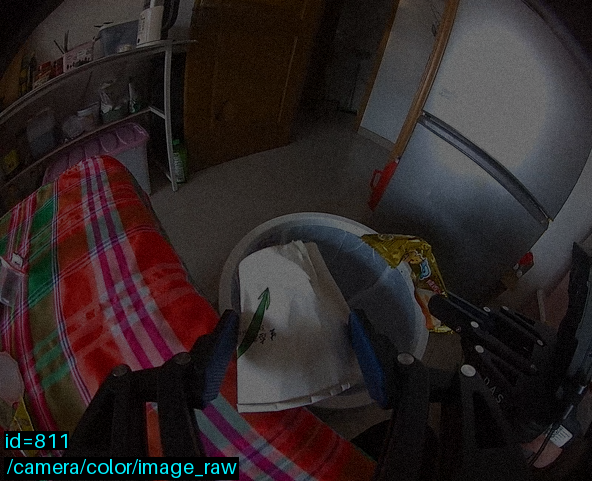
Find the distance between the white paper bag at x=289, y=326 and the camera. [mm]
102 mm
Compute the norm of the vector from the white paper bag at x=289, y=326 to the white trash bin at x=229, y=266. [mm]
146 mm
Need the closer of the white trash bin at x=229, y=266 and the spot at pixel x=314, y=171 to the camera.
The white trash bin at x=229, y=266
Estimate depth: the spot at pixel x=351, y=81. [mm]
2628 mm
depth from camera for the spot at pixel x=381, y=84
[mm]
1673 mm
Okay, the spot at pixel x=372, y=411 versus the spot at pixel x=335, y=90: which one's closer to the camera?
The spot at pixel x=372, y=411
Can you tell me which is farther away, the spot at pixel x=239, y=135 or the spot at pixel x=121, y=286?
The spot at pixel x=239, y=135
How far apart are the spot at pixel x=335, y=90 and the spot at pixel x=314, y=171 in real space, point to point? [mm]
2196 mm
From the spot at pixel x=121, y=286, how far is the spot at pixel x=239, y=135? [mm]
1262 mm
